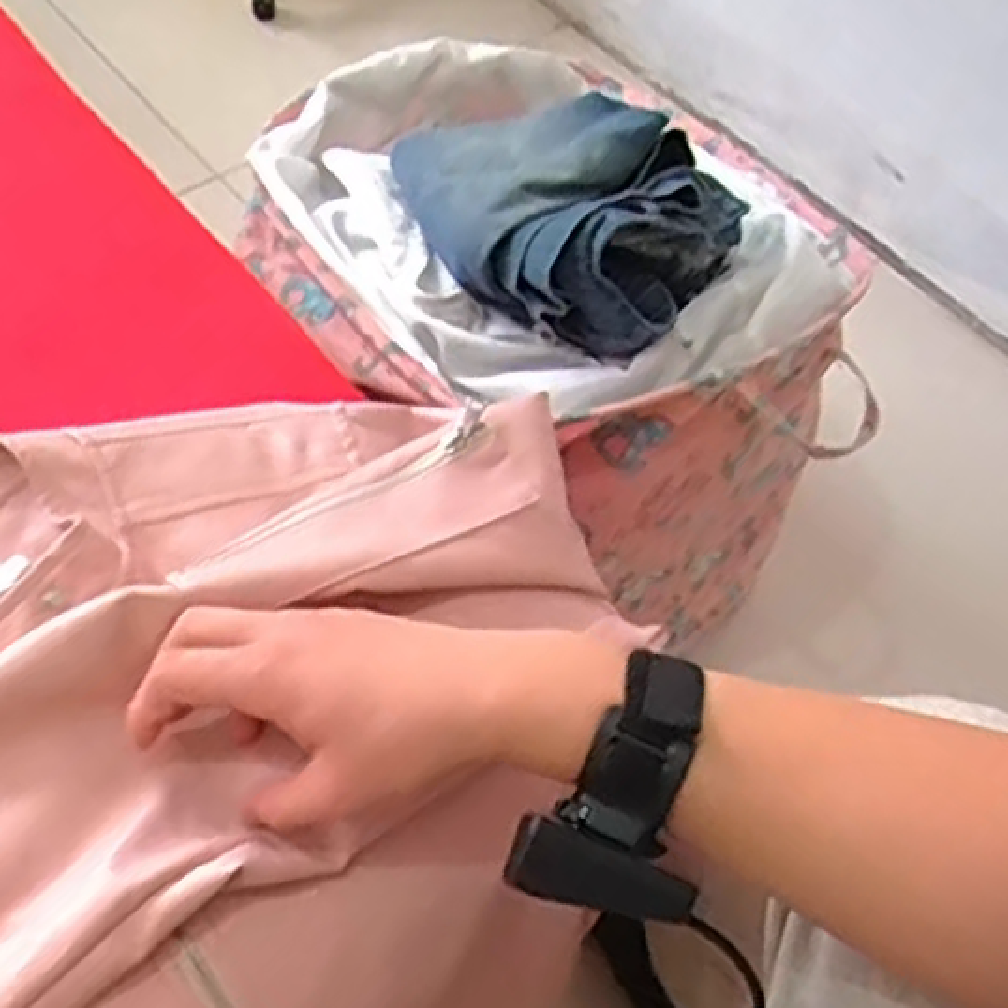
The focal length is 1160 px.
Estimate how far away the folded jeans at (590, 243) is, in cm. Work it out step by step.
Opposite edges: (417, 130), (640, 353)
Physical size: about 22.7 cm
Size in the image = sqrt((640 - 417)^2 + (353 - 130)^2) = 315 px
Depth = focal length * physical size / size in the image = 1160 * 22.7 / 315 = 83.6 cm
